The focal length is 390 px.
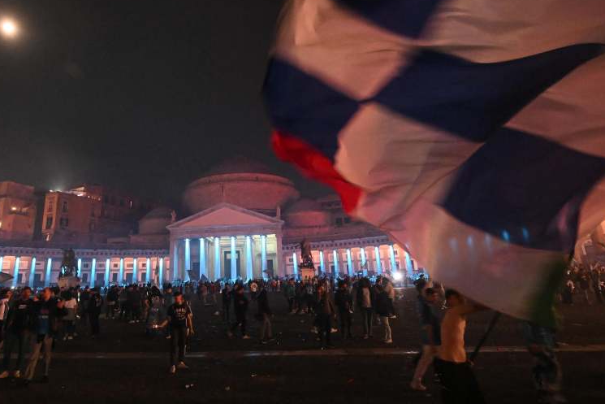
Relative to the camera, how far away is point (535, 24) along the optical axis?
3598mm

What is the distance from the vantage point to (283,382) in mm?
8590

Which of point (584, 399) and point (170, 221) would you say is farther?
point (170, 221)

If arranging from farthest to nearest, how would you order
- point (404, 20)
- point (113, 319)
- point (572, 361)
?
point (113, 319)
point (572, 361)
point (404, 20)

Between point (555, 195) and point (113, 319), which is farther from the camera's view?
point (113, 319)

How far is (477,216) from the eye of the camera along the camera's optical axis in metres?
3.94

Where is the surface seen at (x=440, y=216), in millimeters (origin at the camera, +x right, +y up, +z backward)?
(1283, -125, -4014)

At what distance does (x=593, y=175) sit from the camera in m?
3.91

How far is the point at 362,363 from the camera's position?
10.4 metres

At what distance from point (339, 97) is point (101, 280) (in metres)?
73.2

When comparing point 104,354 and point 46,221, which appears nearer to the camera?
point 104,354

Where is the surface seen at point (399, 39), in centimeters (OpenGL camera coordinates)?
(88, 155, -381)

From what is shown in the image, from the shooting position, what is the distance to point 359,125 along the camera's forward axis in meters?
4.08

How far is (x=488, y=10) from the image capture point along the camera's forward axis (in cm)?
359

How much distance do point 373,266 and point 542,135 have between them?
61.6 meters

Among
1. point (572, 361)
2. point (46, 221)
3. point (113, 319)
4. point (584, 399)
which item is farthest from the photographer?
point (46, 221)

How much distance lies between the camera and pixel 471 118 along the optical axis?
13.0ft

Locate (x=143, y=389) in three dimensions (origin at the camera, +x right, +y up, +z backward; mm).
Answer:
(-3372, -3917, -7952)

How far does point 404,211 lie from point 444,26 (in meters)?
1.77

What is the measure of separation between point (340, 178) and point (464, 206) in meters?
1.20

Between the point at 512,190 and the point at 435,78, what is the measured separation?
4.12 feet

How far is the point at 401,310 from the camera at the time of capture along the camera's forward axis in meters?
25.6

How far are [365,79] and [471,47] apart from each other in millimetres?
943
